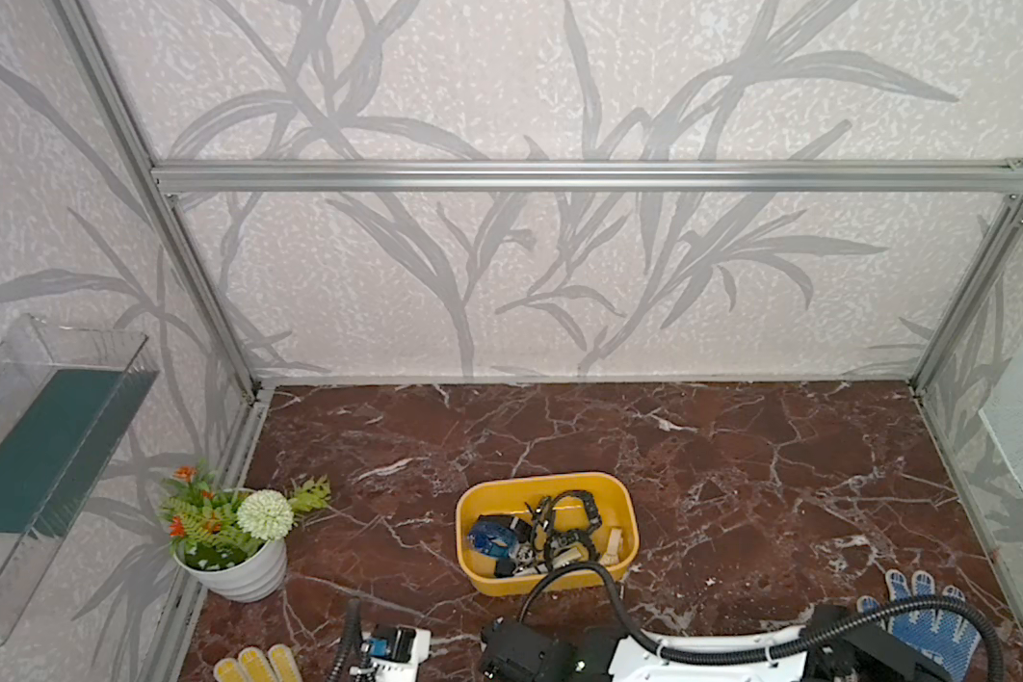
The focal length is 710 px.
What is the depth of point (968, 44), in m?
0.860
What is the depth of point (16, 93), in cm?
75.0
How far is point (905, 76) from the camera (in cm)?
88.6
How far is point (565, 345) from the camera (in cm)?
121.9
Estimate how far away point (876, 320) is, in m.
1.187
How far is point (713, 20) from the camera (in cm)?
83.7
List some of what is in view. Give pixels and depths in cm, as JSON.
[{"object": "blue translucent watch", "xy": [496, 536], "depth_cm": 97.4}, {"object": "horizontal aluminium frame bar", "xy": [170, 176], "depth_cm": 94.7}, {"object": "potted artificial flower plant", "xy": [234, 546], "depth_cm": 90.1}]
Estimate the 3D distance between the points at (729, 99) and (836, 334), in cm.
47.4
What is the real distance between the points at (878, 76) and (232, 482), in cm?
108.4
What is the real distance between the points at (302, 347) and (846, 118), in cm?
90.1
